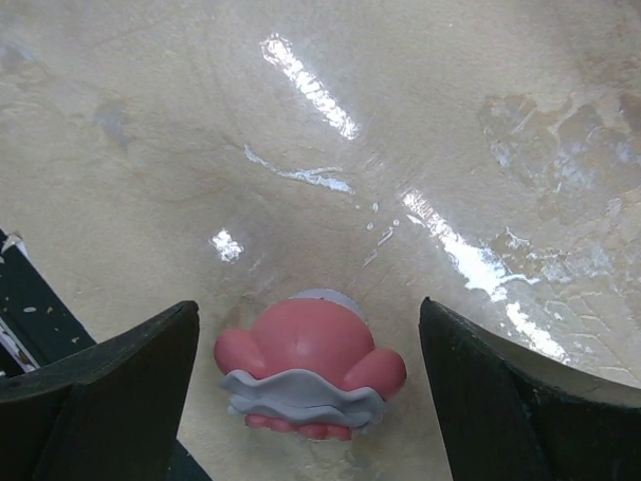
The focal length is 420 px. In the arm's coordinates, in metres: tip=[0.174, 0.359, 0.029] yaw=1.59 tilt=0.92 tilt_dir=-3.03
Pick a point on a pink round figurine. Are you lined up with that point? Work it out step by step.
Pink round figurine: pixel (308, 372)
Going straight down, the gripper lands at: (307, 310)
Offset right in the image ~ 0.006 m
Offset up in the image ~ -0.013 m
Image right, in the arm's axes = (cos(yaw), sin(yaw)) = (cos(1.59), sin(1.59)) = (-0.019, 1.000)
Image up, in the arm's axes = (-sin(yaw), cos(yaw)) = (-1.000, -0.019)
Move = offset right * image right + offset up * image up = 0.006 * (-0.019, 1.000) + (-0.013) * (-1.000, -0.019) = (0.013, 0.006) m
New position = tip + move = (0.174, 0.359) + (0.013, 0.006) = (0.187, 0.365) m
Length of the move = sqrt(0.013**2 + 0.006**2) = 0.014 m
Lined up (within 0.02 m)? 0.014 < 0.02, so yes
